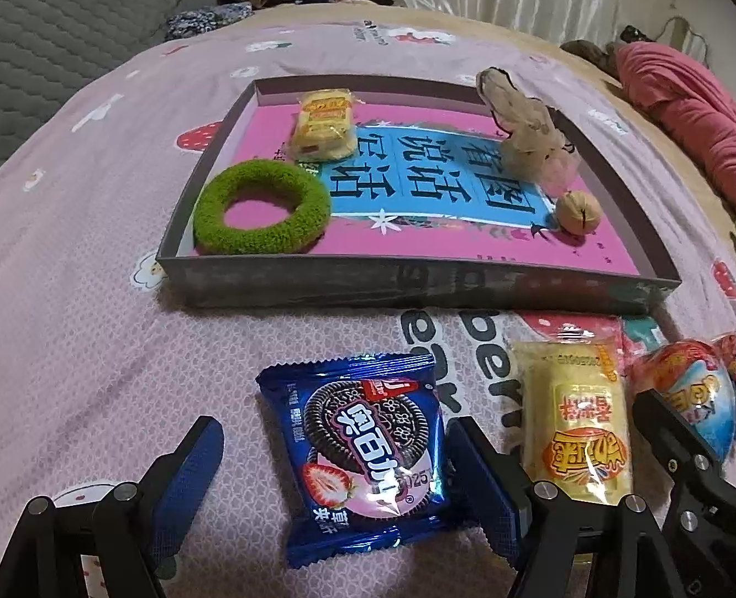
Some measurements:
(1) In this image, which is closer: the surface at (473,178) or the cookie packet at (364,454)? Tell me briefly.
Solution: That would be the cookie packet at (364,454).
(2) I'm checking: the surface at (264,532) further than 15 cm from the camera?
Solution: No
(3) Ranking the surface at (387,349) and the surface at (461,122) by distance from the camera, which comes out farther? Tell me briefly.
Solution: It's the surface at (461,122).
(4) Give the 3D distance separating the surface at (72,224) and the surface at (461,122). Tell me briefly.
Solution: The distance is about 33.3 cm.
(5) how far away is the surface at (72,224) from the camera in this shot
Tell me briefly.
Solution: Roughly 17.7 cm from the viewpoint.
(6) For the surface at (215,261) and the surface at (209,523), whose distance to the camera is larger? Tell me briefly.
Solution: The surface at (215,261), I'd say.
